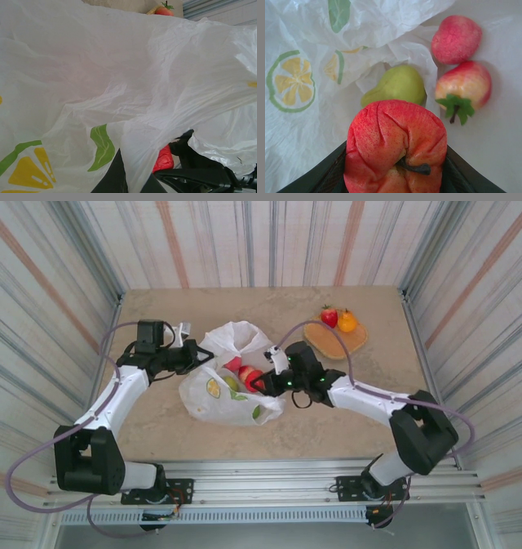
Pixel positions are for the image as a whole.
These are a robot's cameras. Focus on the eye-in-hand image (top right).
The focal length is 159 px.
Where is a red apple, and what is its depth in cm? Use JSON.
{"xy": [395, 140], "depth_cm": 7.3}
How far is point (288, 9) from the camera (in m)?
0.125
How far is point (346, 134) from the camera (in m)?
0.286
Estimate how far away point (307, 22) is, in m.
0.137
